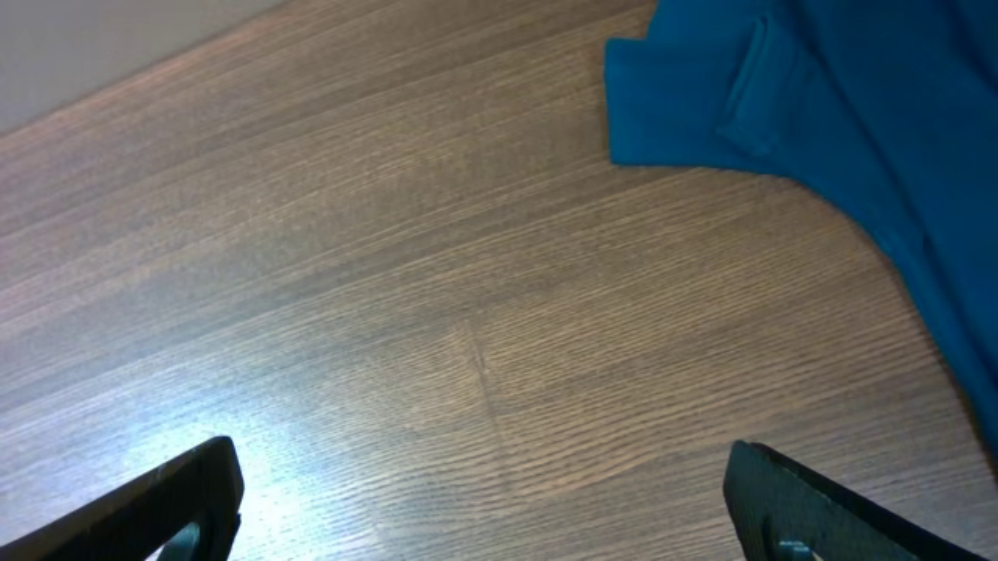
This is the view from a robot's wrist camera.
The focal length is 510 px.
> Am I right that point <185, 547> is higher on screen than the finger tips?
no
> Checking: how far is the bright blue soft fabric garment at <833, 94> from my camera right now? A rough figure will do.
27 centimetres
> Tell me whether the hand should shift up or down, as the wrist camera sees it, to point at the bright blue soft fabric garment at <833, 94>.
up
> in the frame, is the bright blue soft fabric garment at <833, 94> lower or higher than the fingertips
higher
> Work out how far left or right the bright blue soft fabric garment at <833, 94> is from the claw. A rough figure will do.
18 centimetres to the right
